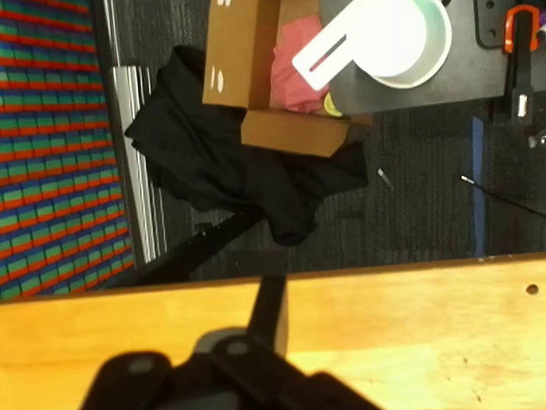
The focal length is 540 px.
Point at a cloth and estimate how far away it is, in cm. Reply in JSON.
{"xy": [223, 174], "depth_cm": 132.0}
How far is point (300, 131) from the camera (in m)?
1.22
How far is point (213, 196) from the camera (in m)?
1.36
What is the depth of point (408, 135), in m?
1.36
